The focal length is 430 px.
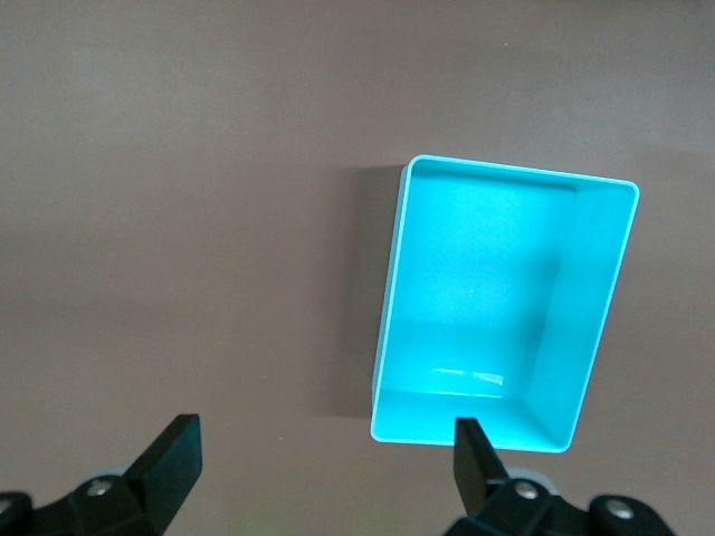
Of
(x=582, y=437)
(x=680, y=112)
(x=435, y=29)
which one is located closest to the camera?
(x=435, y=29)

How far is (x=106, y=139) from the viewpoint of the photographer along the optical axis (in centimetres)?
48.8

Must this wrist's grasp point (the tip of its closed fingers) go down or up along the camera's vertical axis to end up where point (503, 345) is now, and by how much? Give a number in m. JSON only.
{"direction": "down", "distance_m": 0.041}

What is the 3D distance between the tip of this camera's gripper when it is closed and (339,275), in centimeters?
38.1

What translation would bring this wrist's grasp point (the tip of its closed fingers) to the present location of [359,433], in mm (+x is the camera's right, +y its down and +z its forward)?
(9, 167, 433)

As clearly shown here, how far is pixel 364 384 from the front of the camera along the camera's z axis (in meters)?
0.58

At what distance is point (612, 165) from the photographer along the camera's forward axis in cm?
52.3

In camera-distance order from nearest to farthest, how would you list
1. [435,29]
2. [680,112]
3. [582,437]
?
[435,29] < [680,112] < [582,437]

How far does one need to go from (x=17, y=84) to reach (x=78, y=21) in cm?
9.8

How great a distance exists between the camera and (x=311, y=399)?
58.0 centimetres

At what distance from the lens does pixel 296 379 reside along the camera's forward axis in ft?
1.88

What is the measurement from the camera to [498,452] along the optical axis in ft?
2.02

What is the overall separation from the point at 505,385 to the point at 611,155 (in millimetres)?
322

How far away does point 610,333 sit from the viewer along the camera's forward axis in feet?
1.90

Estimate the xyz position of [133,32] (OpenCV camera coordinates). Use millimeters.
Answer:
(-245, -256, 463)

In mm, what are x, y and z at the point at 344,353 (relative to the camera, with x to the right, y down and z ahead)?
(-20, 109, 566)

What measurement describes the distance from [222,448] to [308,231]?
326mm

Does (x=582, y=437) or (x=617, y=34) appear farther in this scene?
(x=582, y=437)

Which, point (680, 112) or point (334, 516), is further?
point (334, 516)

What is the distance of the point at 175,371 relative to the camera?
22.09 inches

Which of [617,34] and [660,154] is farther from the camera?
[660,154]

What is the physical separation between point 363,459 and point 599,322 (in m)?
0.36

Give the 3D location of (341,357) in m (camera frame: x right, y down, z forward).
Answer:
(-0.025, 0.116, 0.568)

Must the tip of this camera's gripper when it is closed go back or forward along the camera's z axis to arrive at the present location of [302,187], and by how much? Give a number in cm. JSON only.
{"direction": "forward", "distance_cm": 34.8}

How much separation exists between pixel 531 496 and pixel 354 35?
48.9cm

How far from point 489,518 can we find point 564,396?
0.49 metres

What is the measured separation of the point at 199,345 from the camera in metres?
0.55
